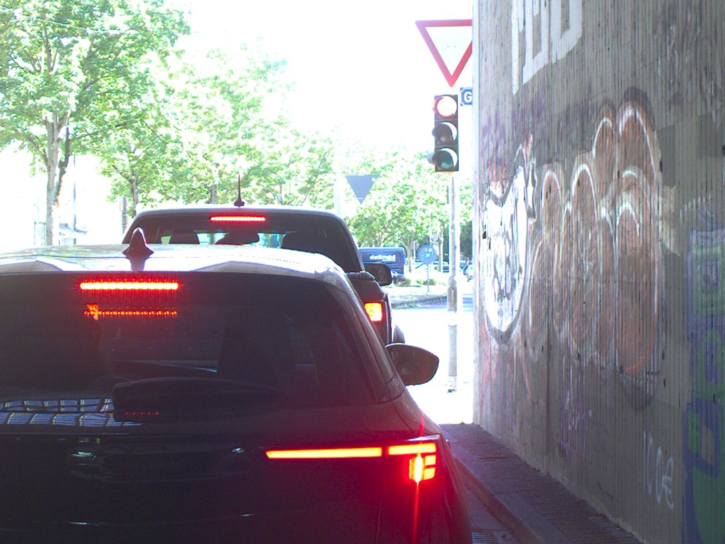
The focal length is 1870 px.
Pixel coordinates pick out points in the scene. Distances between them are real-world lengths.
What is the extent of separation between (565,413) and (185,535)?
7.79m

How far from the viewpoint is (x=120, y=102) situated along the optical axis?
2460 inches

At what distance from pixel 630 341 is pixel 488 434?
5.42 m

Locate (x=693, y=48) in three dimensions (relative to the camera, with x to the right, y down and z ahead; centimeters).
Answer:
(146, -98, 828)

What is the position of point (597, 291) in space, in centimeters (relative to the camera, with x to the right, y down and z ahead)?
(135, 11, 1081)

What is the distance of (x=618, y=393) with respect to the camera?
10050mm

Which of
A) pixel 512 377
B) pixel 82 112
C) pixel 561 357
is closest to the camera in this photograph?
pixel 561 357

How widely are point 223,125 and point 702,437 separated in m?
58.9

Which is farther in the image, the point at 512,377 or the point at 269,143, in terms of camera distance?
the point at 269,143

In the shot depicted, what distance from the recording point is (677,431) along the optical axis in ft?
28.2

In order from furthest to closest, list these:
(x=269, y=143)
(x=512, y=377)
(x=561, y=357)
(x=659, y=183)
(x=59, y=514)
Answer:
(x=269, y=143) > (x=512, y=377) > (x=561, y=357) > (x=659, y=183) > (x=59, y=514)

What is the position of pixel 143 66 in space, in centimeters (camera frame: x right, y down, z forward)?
(-658, -612, 5607)

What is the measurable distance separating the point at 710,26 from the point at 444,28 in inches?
467

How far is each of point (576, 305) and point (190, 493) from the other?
7.39m

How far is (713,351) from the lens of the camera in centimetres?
795

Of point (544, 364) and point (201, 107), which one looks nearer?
point (544, 364)

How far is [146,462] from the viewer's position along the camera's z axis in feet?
14.0

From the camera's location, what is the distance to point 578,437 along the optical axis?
11444 millimetres

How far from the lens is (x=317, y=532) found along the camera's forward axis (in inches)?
171

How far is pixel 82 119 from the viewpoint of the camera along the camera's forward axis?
189 feet

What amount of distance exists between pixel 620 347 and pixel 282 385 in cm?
573

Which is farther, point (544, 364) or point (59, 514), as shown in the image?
point (544, 364)

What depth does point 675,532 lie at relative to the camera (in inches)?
342
